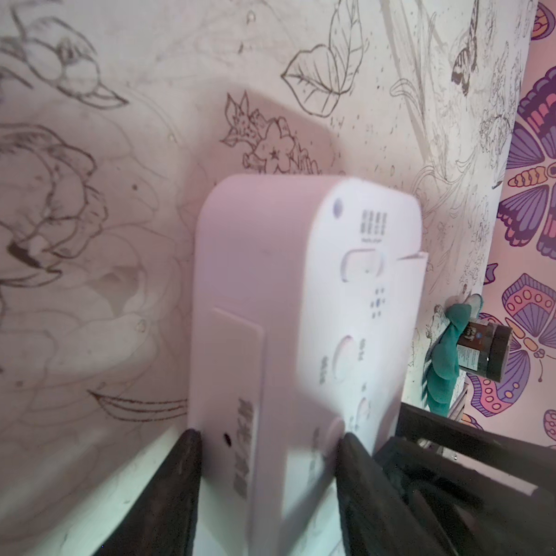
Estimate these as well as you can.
Robot self-check: advance 44 centimetres in gripper direction; still short of the small dark jar at column 484, row 352? (Y/N)
=> N
Are the gripper fingertips closer than 8 centimetres to the alarm at column 299, row 312? (Y/N)
=> Y
Looking at the image, how far left or right of the fingertips is the small dark jar at column 484, row 352?
=> right by 26.9 centimetres
